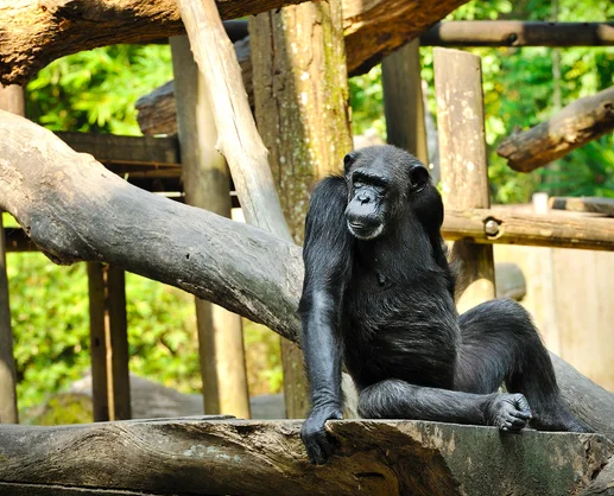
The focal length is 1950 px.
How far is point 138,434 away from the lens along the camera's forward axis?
22.8 ft

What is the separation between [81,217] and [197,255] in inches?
26.3

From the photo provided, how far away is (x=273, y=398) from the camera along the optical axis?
843 inches

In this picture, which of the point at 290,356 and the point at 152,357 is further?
the point at 152,357

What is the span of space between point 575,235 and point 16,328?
16347mm

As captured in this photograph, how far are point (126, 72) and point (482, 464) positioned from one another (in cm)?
2406

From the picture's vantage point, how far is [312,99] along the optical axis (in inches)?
451

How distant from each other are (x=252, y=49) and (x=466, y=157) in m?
2.15

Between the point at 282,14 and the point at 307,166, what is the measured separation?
3.15ft

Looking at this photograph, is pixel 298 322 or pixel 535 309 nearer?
pixel 298 322

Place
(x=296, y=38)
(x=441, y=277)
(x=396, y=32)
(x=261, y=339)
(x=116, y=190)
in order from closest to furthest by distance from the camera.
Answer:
(x=441, y=277), (x=116, y=190), (x=296, y=38), (x=396, y=32), (x=261, y=339)

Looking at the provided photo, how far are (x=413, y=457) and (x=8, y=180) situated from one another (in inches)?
172

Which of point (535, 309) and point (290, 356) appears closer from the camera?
point (290, 356)

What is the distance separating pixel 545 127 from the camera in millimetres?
15567

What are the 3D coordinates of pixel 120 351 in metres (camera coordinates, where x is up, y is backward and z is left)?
(-0.91, -17.13, 1.63)

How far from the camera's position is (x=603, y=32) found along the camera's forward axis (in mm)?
16222

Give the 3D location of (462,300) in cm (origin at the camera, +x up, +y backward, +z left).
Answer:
(-37, -1349, -108)

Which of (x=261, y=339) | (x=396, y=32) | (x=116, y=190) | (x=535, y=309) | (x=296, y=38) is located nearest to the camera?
(x=116, y=190)

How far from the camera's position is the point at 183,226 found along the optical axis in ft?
28.3

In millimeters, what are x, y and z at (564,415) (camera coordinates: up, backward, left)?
(-657, -7624, -1007)

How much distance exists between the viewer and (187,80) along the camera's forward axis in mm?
14119

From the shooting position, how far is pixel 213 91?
391 inches

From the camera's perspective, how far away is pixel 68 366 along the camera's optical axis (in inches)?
1164
